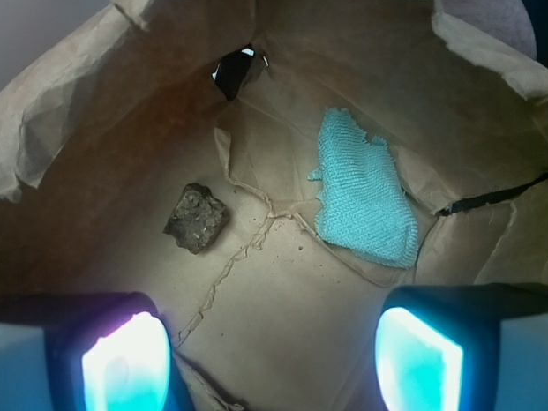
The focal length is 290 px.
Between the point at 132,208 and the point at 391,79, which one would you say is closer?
the point at 391,79

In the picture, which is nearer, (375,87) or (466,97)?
(466,97)

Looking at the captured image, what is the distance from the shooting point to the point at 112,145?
0.492ft

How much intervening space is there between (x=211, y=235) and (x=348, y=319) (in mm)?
97

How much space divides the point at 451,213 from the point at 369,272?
0.196ft

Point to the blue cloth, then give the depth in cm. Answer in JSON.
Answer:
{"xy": [364, 190], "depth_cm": 16.5}

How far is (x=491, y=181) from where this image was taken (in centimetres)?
14.6

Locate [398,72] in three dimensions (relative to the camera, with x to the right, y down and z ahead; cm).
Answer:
(6.0, -6.4, 14.0)

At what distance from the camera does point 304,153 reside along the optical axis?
0.200m

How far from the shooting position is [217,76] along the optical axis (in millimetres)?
197

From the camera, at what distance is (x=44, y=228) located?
142 millimetres

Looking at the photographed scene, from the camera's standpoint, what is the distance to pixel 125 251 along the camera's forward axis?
0.181 meters

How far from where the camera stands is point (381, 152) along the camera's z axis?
0.183 m

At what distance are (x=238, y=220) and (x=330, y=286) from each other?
72 millimetres

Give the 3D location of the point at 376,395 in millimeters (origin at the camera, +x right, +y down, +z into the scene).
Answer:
(59, 109, 161)

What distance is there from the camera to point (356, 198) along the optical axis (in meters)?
0.161

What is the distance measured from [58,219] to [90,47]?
10.8 cm

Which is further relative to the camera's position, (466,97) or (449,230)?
(449,230)
